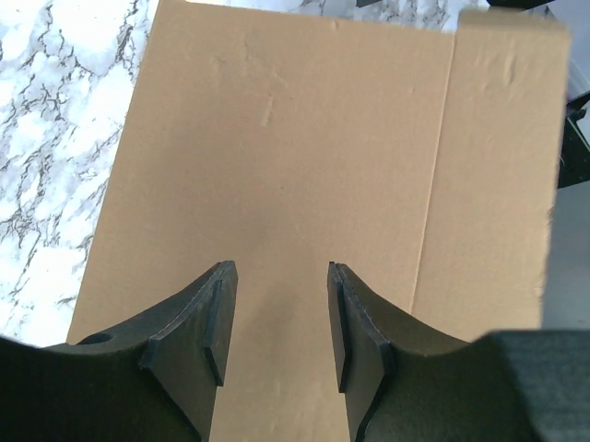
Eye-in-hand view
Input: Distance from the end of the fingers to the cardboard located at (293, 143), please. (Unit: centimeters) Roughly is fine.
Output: 9
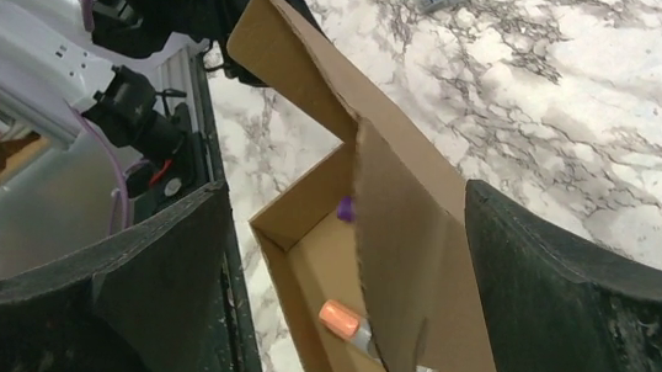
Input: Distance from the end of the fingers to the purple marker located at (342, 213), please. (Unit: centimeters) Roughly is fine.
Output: 34
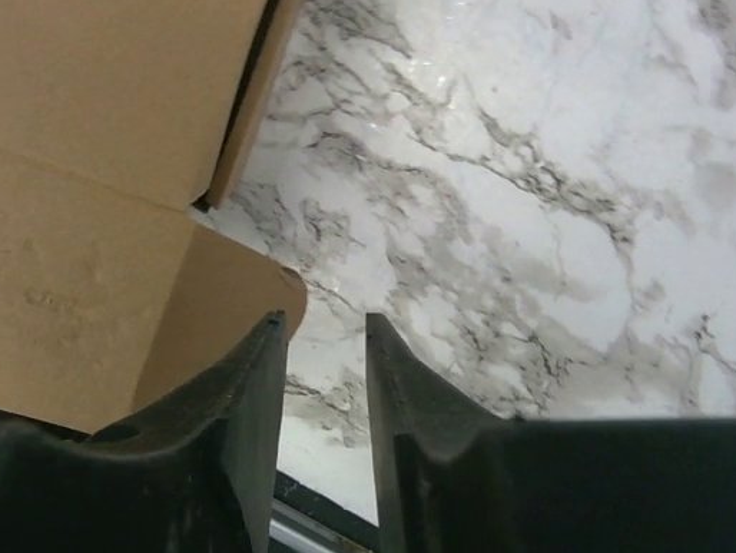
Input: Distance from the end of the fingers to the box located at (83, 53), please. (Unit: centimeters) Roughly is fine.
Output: 9
